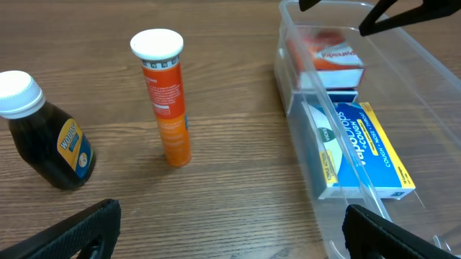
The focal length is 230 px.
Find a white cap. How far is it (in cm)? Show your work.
Position in the image: (21, 94)
Edges: (22, 71), (22, 116)
Span in the image = 116 - 71 = 45 px
True span ≈ 3.3 cm
Distance from the camera = focal length * true span / span in the image = 230 * 3.3 / 45 = 16.9 cm
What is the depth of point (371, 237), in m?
0.077
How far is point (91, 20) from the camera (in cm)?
45.6
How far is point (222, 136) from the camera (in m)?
0.280
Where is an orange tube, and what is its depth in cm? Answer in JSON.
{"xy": [157, 42], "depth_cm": 15.5}
